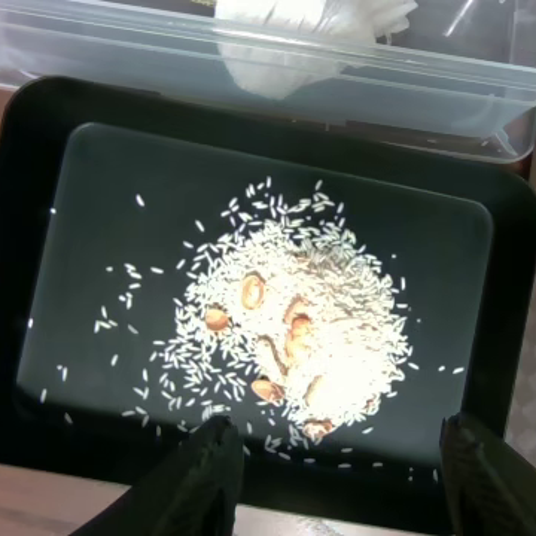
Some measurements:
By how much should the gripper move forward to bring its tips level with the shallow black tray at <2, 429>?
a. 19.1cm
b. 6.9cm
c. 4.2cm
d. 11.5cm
d.
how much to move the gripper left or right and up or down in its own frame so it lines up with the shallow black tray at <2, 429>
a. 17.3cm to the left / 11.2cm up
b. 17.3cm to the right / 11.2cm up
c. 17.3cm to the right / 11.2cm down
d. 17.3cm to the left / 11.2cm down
d.
